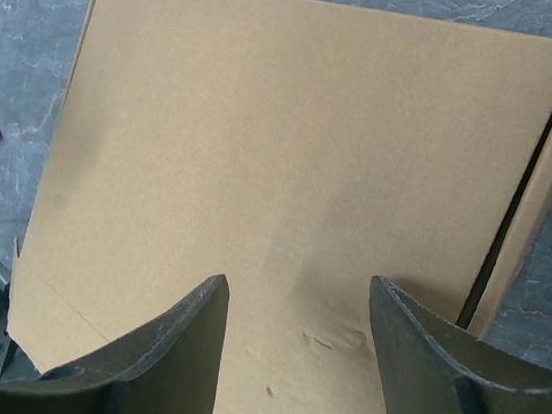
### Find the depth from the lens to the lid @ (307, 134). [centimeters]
The lid @ (307, 134) lies at roughly 17 cm from the camera.

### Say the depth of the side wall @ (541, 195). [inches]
From the lens, the side wall @ (541, 195) is about 5 in away.

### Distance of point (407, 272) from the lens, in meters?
Relative to the camera, point (407, 272) sits at a depth of 0.14 m.

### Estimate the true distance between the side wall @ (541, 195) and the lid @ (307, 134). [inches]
A straight line from the side wall @ (541, 195) to the lid @ (307, 134) would be 3 in long.

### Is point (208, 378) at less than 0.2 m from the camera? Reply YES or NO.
YES

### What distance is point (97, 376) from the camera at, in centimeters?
Along the camera's viewing axis, point (97, 376) is 7 cm out.

